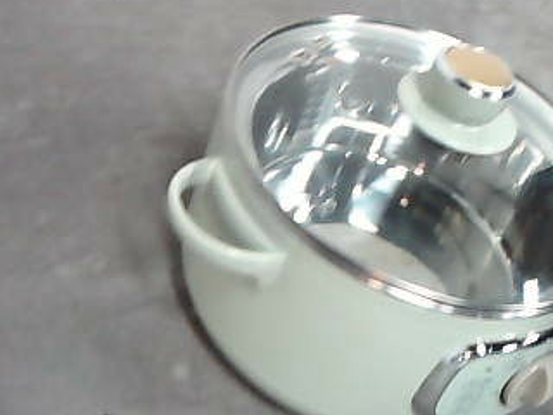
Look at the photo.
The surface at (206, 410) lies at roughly 44.9 centimeters from the camera.
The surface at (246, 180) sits 39.2 centimeters from the camera.
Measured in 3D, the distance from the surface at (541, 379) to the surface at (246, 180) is 18.4 centimeters.
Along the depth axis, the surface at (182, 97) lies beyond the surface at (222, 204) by 24.6 centimeters.
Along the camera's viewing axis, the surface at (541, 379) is 39.2 centimeters out.
